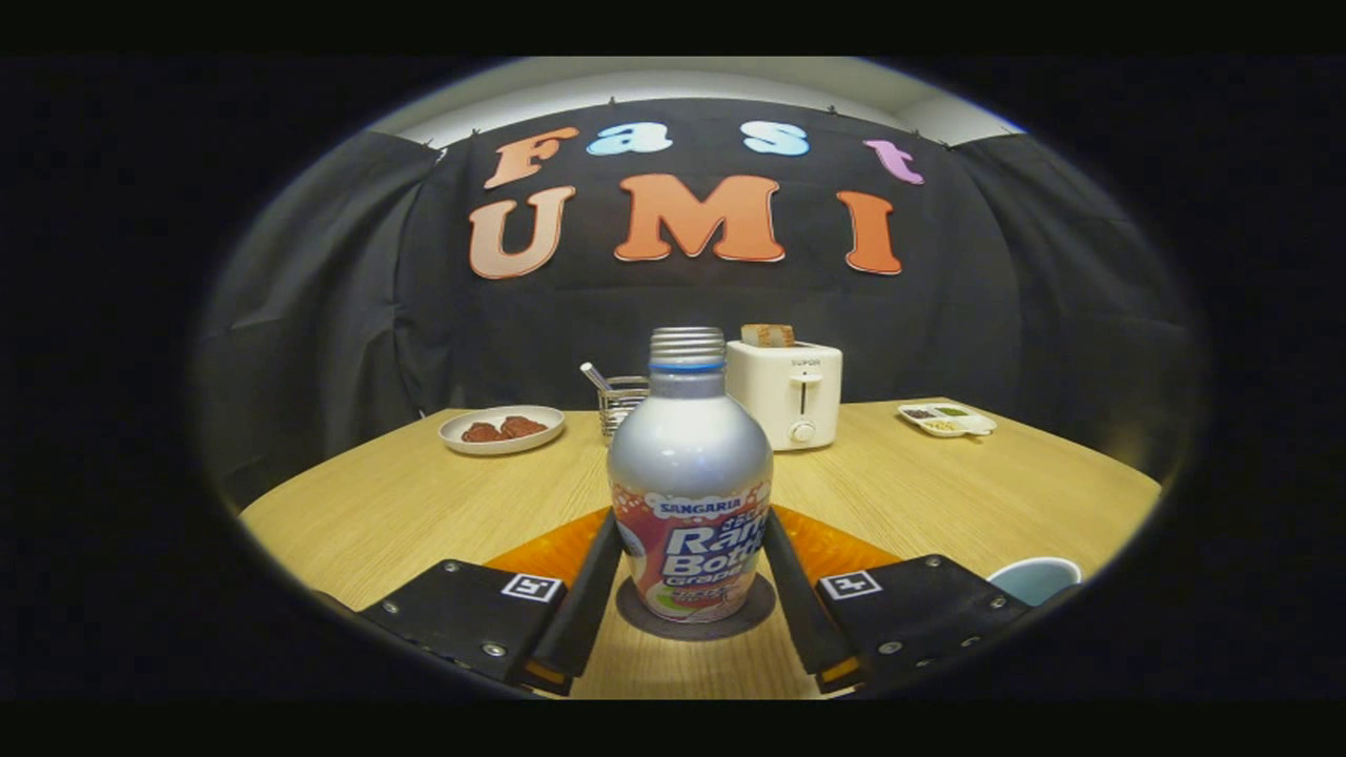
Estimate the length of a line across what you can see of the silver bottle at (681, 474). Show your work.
True size ~ 5.6 cm
Edge pixels: (609, 474), (772, 474)
Apparent size = 772 - 609 = 163 px
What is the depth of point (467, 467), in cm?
34.9
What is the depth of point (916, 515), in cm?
22.4
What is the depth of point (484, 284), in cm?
73.0
